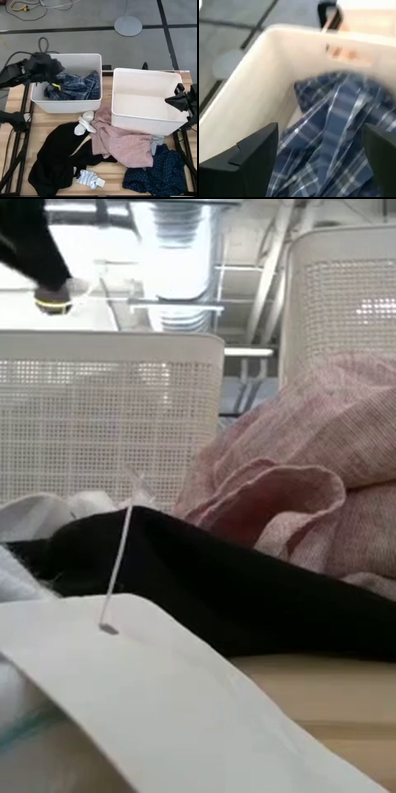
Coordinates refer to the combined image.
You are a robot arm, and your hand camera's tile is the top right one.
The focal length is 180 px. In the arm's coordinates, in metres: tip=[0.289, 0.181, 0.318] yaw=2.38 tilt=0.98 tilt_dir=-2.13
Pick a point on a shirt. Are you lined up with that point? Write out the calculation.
Shirt: at (339, 131)
Spot straight below the gripper: (348, 182)
Gap right in the image: about -0.001 m
Gap up in the image: about 0.059 m
Image right, in the arm's axes = (cos(yaw), sin(yaw)) = (cos(2.38), sin(2.38)) = (-0.724, 0.690)
Image up, in the arm's axes = (-sin(yaw), cos(yaw)) = (-0.690, -0.724)
Move = gap right * image right + gap up * image up = -0.001 * (-0.724, 0.690) + 0.059 * (-0.690, -0.724) = (-0.040, -0.043) m
Target = tip + move = (0.289, 0.181) + (-0.040, -0.043) = (0.249, 0.138) m
Length of the move = sqrt((-0.040)^2 + (-0.043)^2) = 0.059 m
Lined up (within 0.02 m)? 0.059 >= 0.02, so no
